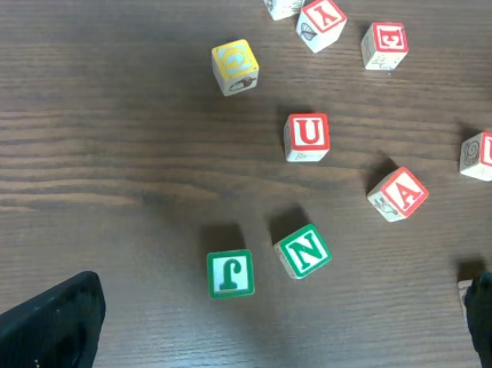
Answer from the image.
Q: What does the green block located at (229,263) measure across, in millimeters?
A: 29 millimeters
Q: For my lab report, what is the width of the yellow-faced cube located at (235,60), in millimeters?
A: 35 millimeters
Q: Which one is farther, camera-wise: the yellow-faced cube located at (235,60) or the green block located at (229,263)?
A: The yellow-faced cube
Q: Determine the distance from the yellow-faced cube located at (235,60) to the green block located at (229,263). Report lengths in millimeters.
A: 157 millimeters
